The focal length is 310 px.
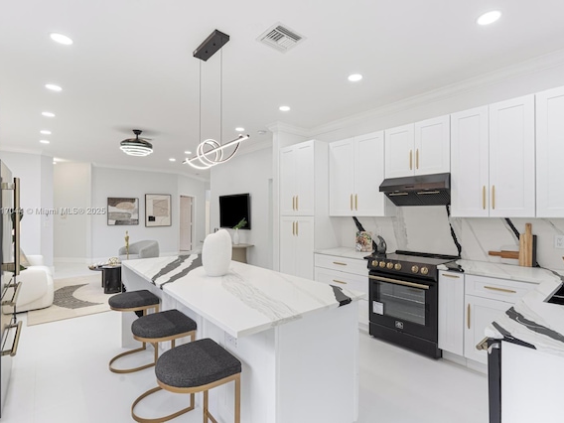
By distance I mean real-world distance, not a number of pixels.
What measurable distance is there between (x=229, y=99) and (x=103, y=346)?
122 inches

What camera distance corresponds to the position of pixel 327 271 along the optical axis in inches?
154

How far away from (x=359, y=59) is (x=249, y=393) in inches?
107

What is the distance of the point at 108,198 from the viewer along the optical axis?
8.85 m

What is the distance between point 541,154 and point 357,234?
2181 mm

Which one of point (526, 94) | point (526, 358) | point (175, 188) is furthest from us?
point (175, 188)

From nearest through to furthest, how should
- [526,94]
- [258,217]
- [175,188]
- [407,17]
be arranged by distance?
[407,17] → [526,94] → [258,217] → [175,188]

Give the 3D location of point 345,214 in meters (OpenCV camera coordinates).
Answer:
(0.83, 0.04, 4.02)

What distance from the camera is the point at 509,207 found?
103 inches

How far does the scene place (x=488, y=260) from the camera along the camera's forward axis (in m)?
2.99

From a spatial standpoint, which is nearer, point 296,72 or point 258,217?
point 296,72

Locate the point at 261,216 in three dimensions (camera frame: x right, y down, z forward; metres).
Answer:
(-0.39, 0.10, 6.00)

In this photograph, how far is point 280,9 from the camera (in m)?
2.08

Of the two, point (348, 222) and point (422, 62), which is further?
point (348, 222)

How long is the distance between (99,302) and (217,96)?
3.69 m

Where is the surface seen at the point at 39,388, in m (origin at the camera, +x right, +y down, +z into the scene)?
(-1.95, 1.43, 2.57)

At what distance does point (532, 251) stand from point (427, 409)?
5.55 feet

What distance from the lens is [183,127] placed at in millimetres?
5015

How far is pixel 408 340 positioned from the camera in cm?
304

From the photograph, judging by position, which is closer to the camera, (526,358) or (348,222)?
(526,358)

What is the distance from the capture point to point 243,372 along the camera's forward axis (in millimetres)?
1828

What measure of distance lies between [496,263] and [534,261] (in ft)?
0.97

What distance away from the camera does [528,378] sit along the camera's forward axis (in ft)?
3.84
